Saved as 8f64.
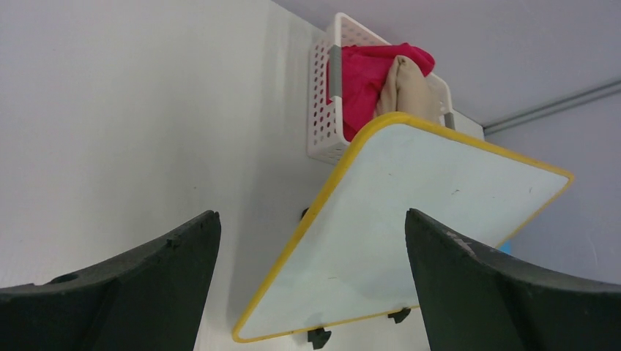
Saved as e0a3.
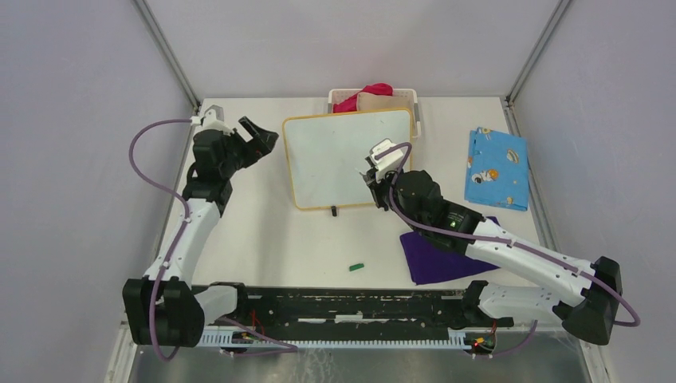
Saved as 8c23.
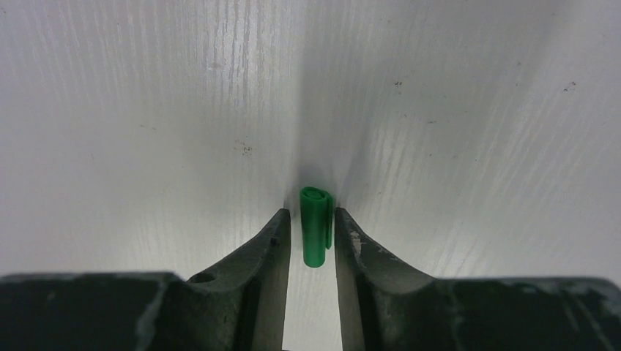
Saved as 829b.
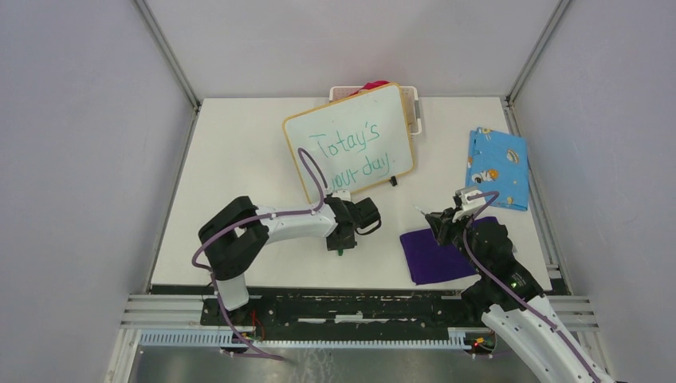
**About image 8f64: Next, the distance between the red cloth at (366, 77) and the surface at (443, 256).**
399 mm

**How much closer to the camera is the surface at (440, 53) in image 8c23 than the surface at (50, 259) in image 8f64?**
150 mm

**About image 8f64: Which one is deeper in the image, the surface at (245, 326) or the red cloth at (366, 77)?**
the red cloth at (366, 77)

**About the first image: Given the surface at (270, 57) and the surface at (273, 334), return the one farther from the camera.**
the surface at (270, 57)

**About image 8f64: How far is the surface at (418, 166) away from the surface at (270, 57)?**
322 mm

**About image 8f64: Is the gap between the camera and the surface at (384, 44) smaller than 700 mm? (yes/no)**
yes

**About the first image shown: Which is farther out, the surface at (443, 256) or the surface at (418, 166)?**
the surface at (418, 166)

